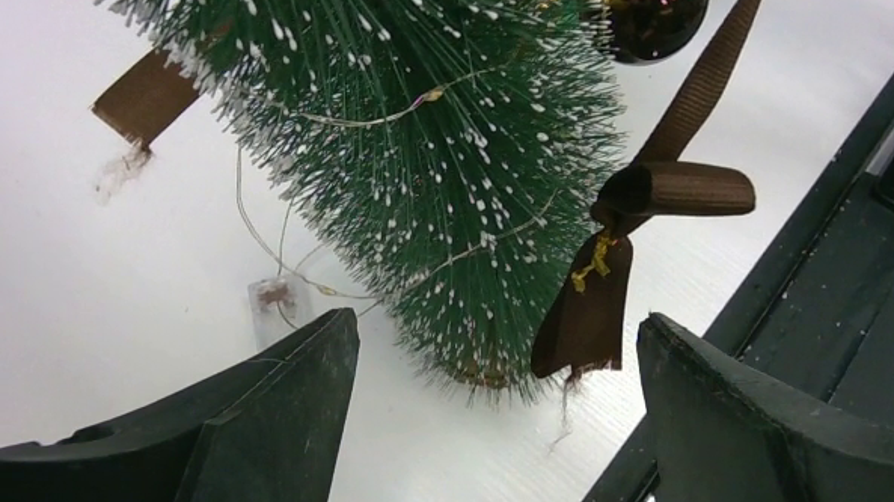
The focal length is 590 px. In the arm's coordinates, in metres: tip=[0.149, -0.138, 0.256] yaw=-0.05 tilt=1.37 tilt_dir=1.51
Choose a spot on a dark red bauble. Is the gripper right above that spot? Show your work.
Dark red bauble: at (658, 11)
Going straight down, the gripper lands at: (470, 470)
Offset right in the image ≈ 0.042 m
Offset up in the image ≈ 0.080 m
Image right, in the arm's axes = (cos(yaw), sin(yaw)) = (cos(-0.05), sin(-0.05)) = (0.999, -0.050)
Image up, in the arm's axes = (-sin(yaw), cos(yaw)) = (0.050, 0.999)
Move = offset right · image right + offset up · image up = 0.042 · (0.999, -0.050) + 0.080 · (0.050, 0.999) = (0.046, 0.078) m
Goal = tip + move = (0.149, -0.138) + (0.046, 0.078) = (0.195, -0.060) m
Distance to move = √(0.046² + 0.078²) = 0.091 m
Lined up (within 0.02 m)? 0.091 ≥ 0.02, so no
